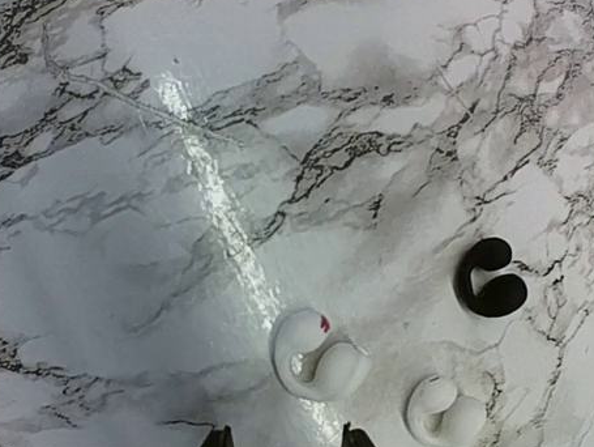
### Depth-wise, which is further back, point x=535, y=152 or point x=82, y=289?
Point x=535, y=152

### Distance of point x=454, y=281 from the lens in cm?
14.1cm

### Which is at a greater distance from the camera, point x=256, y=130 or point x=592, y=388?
Point x=592, y=388

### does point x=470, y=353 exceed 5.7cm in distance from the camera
Yes

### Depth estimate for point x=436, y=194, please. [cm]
14.1cm

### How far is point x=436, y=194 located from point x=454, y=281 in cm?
3.0cm

